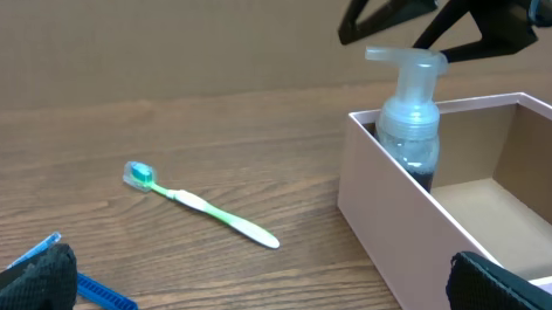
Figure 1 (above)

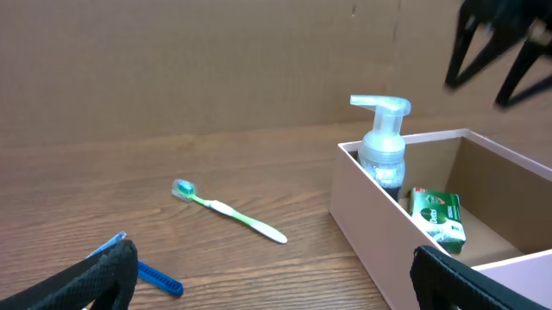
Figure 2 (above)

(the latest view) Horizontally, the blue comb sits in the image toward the left.
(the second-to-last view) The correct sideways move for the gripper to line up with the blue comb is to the left.
